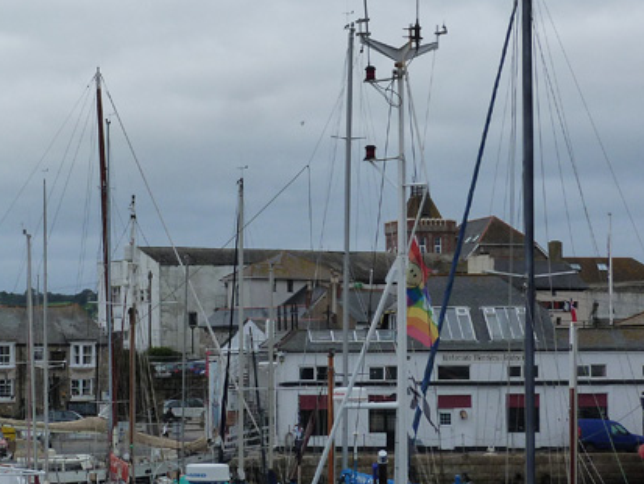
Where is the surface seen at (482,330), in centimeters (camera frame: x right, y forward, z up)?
(792, 6887, -438)

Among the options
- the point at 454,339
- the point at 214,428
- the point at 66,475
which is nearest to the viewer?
the point at 66,475

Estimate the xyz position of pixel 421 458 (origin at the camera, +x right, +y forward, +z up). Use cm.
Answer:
(424, 5934, -928)

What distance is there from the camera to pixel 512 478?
60.5 metres

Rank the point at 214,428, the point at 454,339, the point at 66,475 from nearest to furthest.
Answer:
the point at 66,475 < the point at 214,428 < the point at 454,339

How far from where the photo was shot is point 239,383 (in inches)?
1419

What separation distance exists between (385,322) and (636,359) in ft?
41.1

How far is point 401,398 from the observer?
19.6 meters

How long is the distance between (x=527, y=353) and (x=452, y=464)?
30502 millimetres

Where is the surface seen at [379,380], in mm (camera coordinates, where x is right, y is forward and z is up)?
(2699, 65339, -6559)

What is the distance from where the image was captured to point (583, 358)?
68.2 m

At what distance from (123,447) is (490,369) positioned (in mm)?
19317

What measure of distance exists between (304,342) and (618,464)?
1521cm

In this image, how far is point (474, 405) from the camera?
65630 millimetres

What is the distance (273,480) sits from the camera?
151 ft

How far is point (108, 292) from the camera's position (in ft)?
102

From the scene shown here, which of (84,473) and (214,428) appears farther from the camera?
(214,428)

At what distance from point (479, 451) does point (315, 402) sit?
7904 millimetres

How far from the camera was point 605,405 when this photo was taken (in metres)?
68.3

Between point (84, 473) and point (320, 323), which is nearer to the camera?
point (84, 473)

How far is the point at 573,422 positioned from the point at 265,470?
48.2 feet

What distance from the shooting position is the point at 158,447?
53780mm

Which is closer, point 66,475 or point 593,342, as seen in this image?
point 66,475
